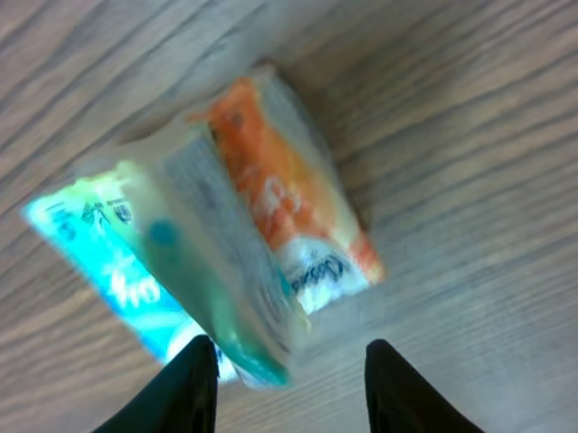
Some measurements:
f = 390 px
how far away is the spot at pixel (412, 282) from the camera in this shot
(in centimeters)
Maybe 15.6 centimeters.
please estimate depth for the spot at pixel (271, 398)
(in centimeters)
It's roughly 18.8 centimeters from the lens.
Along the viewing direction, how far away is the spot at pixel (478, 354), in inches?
Maybe 6.7 inches.
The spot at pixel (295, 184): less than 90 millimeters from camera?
No
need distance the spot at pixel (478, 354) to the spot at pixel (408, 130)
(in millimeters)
I get 108 millimeters.
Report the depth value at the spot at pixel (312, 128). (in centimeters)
13.2 centimeters, roughly.
